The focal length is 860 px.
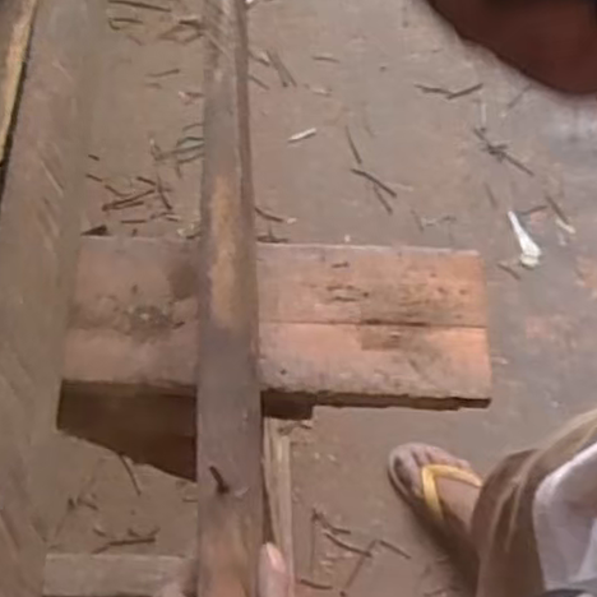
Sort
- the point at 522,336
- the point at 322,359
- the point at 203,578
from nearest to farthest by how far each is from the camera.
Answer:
the point at 203,578 → the point at 322,359 → the point at 522,336

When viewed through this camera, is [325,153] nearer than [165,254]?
No

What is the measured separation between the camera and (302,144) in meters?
1.584

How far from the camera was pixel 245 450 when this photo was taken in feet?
1.509

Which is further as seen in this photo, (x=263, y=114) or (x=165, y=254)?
(x=263, y=114)

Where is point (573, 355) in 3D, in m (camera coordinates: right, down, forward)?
(0.435, 0.088, 1.417)

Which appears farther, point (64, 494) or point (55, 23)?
point (64, 494)

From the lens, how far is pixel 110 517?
120.1 centimetres

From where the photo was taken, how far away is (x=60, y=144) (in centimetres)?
55.5

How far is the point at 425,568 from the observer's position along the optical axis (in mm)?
1209

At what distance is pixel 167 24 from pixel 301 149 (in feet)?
1.359

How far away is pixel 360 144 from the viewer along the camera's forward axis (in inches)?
62.57

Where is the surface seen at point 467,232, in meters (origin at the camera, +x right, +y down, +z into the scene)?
(0.291, -0.115, 1.511)

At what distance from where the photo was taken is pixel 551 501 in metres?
0.527

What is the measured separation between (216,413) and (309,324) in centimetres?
11.1

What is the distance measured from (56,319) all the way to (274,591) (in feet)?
0.668

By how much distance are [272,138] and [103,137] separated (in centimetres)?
31.1

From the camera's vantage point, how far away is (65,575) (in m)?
1.089

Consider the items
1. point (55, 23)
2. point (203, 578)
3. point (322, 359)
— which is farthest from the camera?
point (55, 23)

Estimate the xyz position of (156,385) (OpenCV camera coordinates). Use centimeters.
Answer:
(-8.9, 5.4, 53.4)

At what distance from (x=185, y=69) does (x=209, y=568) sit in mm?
1340

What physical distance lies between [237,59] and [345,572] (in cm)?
83.3

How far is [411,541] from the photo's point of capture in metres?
1.227
